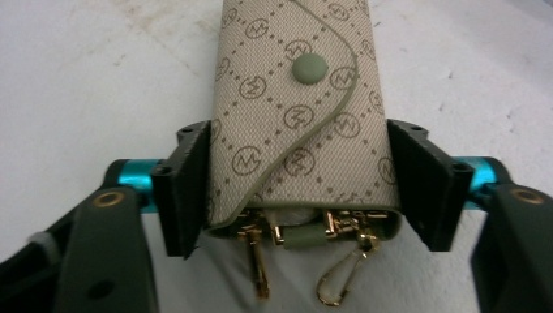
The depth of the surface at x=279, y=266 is 9 cm.
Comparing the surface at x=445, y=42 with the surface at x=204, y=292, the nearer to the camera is the surface at x=204, y=292.
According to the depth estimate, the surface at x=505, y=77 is 12 cm from the camera.
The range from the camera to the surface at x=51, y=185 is 10 cm.
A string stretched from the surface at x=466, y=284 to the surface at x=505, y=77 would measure 9 cm.
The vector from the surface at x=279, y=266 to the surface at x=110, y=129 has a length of 8 cm.
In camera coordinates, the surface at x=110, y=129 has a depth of 11 cm.
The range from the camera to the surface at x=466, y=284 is 9 cm.
